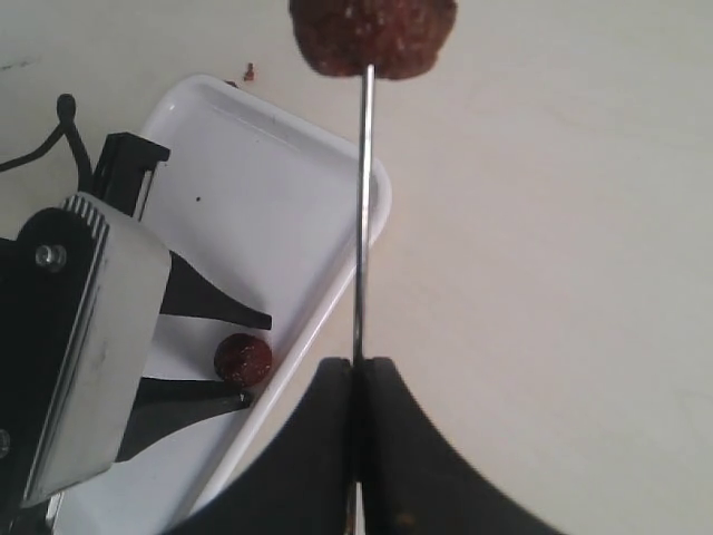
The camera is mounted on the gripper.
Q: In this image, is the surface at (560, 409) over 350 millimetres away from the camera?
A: Nope
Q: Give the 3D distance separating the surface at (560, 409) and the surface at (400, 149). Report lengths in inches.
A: 5.6 inches
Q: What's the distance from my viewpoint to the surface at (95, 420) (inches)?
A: 5.9 inches
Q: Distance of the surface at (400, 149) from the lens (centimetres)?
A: 28.0 centimetres
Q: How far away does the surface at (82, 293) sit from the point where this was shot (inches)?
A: 5.5 inches
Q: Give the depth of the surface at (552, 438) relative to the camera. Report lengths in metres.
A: 0.210 metres
